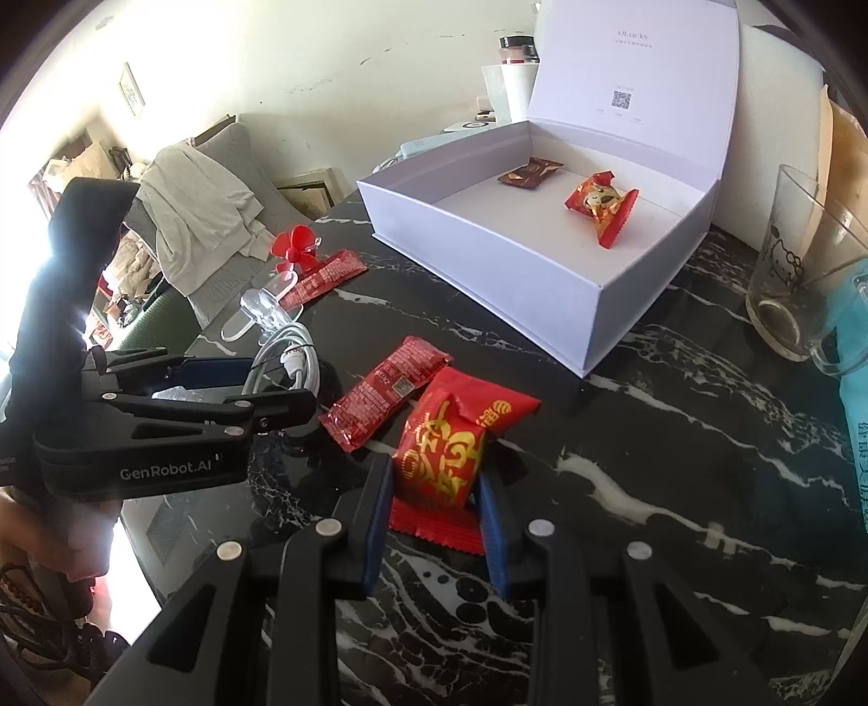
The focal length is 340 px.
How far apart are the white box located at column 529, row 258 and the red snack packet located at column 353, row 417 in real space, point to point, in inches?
~4.6 in.
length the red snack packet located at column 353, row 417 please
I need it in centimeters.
~7.4 cm.
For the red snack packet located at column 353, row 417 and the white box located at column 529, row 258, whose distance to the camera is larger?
The red snack packet.
